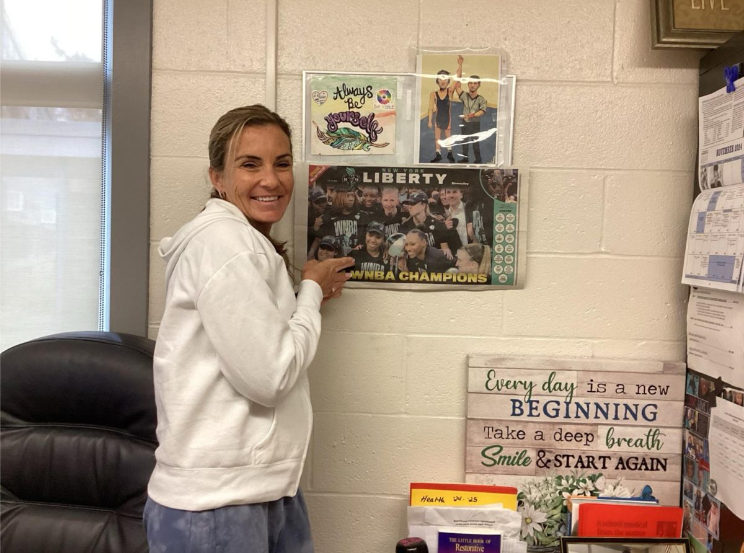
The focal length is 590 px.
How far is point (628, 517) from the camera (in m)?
1.45
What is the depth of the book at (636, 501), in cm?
149.8
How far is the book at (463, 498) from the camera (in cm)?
147.9
